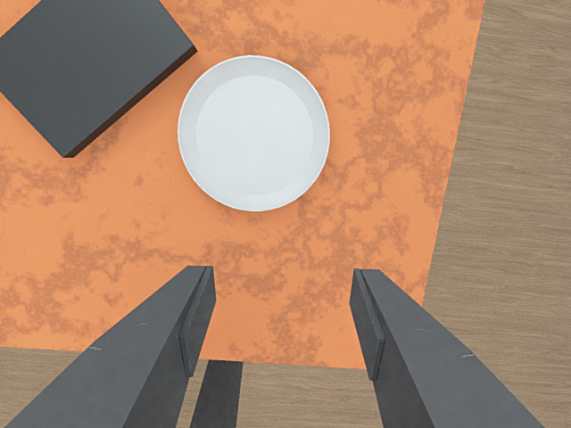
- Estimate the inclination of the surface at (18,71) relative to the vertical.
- Approximately 90°.
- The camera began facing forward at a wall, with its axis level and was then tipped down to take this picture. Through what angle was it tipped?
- Approximately 79°.
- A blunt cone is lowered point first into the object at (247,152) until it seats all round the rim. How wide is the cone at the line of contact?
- Approximately 17.3 centimeters.
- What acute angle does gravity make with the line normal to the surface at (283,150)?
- Approximately 0°.
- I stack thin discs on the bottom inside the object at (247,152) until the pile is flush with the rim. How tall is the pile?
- Approximately 1.2 centimeters.
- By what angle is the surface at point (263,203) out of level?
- Approximately 36°.
